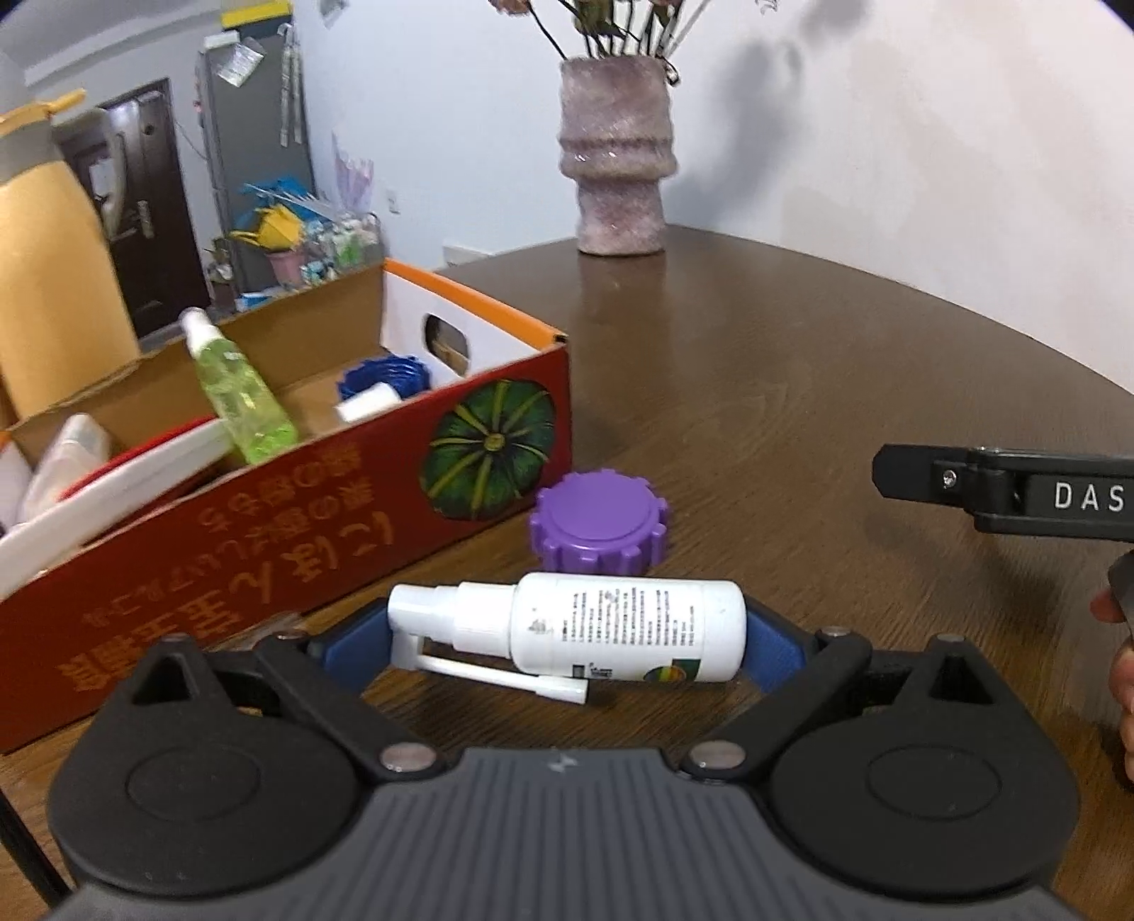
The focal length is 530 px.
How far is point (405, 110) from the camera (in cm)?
129.9
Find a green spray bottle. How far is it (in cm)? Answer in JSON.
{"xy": [238, 387], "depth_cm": 25.3}
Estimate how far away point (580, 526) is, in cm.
19.4
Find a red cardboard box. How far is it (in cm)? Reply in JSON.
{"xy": [298, 511], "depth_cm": 16.0}
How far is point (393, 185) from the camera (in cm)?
157.5
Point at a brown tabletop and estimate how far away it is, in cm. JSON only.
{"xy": [816, 397], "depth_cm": 29.6}
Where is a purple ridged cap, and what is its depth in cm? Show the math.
Pixel: (599, 525)
Edges: (529, 519), (667, 523)
Size in pixels = √((667 − 529)² + (523 − 519)²) = 138 px
Real size ≈ 5.2 cm
Distance from the camera = focal length × real size ÷ size in pixels = 530 × 5.2 ÷ 138 = 20.0 cm
